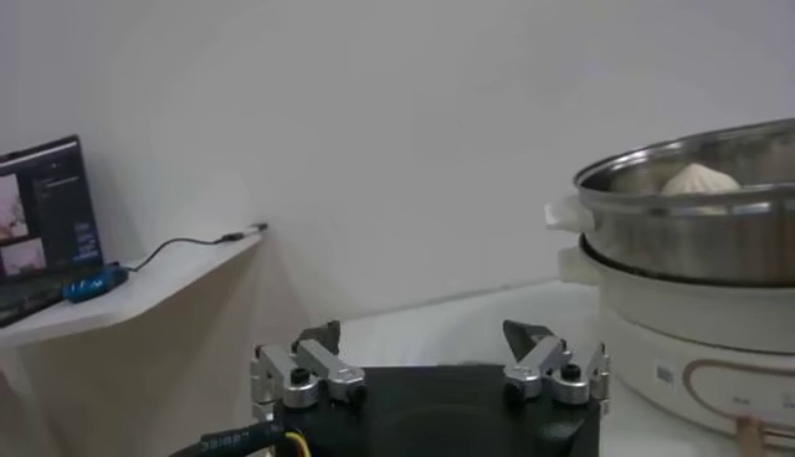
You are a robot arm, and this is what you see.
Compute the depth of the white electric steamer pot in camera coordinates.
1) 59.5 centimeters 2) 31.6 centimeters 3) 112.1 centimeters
2) 31.6 centimeters
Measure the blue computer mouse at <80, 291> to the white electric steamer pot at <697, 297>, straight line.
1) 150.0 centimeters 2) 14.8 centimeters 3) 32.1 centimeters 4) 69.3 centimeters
4) 69.3 centimeters
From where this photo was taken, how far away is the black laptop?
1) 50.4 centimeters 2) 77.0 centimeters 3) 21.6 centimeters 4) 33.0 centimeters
2) 77.0 centimeters
